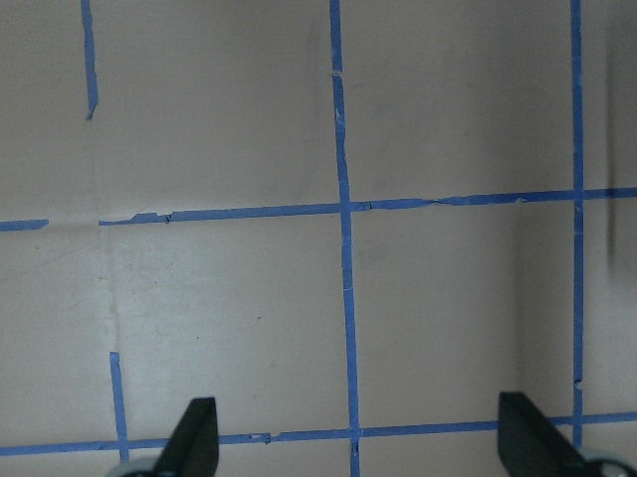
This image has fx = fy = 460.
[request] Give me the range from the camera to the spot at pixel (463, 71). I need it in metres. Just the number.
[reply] 0.46
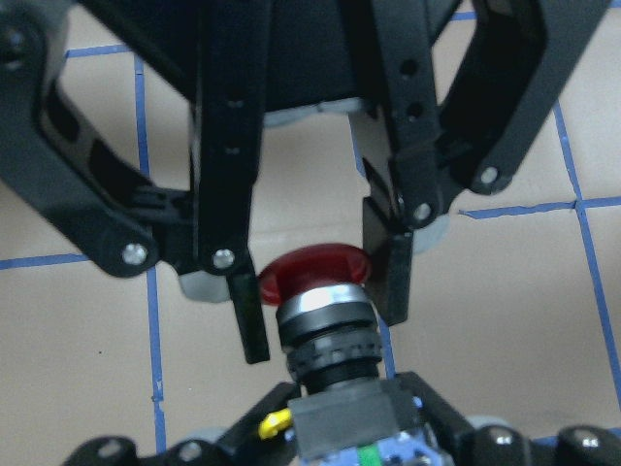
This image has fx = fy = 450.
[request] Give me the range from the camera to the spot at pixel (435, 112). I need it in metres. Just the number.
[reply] 0.10
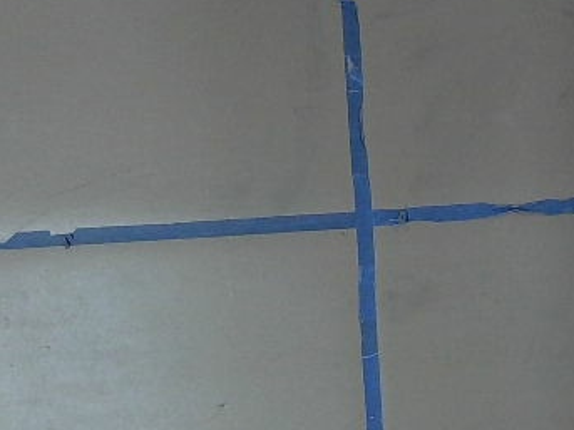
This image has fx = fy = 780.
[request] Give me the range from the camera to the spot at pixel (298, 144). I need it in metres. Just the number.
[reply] 0.47
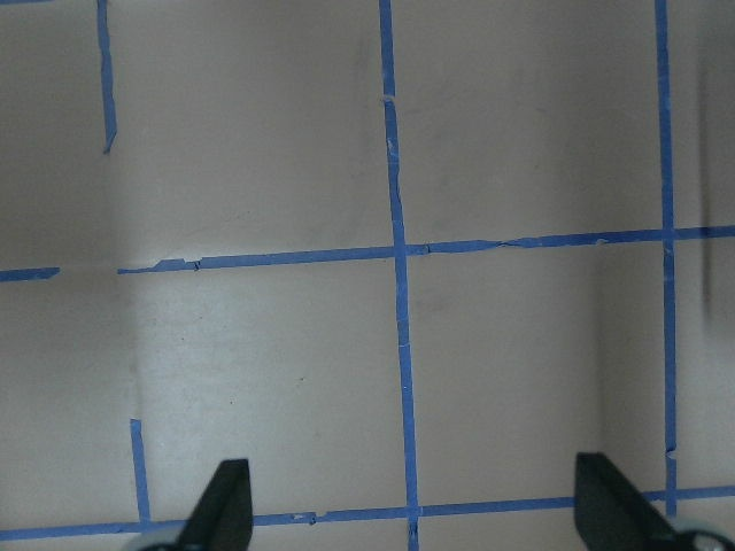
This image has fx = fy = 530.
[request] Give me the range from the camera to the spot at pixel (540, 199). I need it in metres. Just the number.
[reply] 0.47
